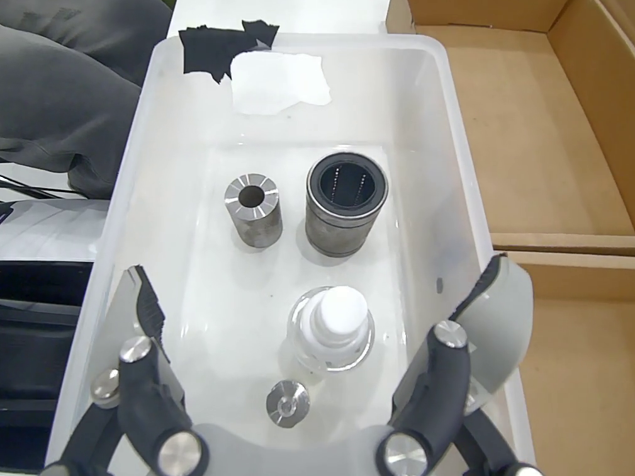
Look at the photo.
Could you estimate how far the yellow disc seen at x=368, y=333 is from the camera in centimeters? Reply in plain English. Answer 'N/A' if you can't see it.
N/A
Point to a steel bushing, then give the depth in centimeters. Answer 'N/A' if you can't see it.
x=253, y=209, 20.8 cm
